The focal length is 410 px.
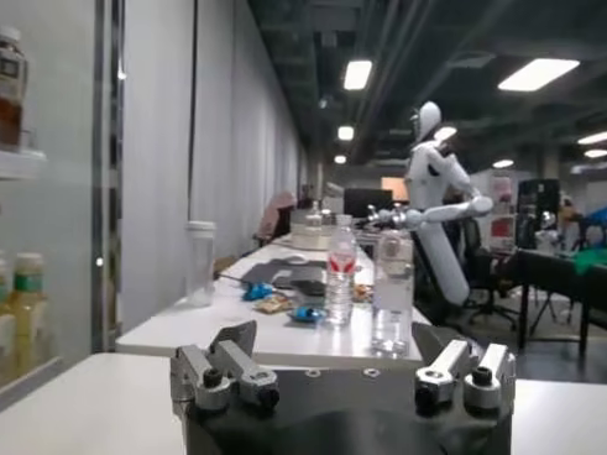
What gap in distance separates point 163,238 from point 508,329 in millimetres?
2925

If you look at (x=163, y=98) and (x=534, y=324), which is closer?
(x=163, y=98)

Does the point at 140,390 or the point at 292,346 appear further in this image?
the point at 292,346

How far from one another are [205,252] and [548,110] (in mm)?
8360

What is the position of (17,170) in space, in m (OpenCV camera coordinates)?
(-0.463, -0.093, 0.663)

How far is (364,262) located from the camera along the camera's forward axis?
1804mm

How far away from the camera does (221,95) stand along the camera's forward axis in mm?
3961

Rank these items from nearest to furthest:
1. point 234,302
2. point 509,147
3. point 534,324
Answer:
point 234,302, point 534,324, point 509,147

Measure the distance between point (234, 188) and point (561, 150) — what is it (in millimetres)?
6313

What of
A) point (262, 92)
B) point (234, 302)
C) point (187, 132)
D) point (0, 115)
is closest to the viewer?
point (0, 115)

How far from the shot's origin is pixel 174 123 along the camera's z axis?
9.309 feet

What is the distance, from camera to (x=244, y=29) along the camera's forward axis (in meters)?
4.762

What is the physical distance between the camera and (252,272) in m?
1.328

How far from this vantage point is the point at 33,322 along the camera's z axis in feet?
2.187

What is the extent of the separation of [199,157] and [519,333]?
287.7cm

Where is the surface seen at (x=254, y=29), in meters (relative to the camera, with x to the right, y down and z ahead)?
(-0.638, -2.554, 5.288)

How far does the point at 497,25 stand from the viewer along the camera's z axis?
16.898 feet

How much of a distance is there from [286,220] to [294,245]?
8.247 ft

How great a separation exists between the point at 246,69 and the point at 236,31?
54.7cm

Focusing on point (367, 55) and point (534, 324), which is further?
point (367, 55)

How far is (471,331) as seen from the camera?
3.359m

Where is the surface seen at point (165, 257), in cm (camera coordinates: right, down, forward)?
(-91.7, 20.2, 270.9)

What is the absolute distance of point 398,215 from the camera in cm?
204.9
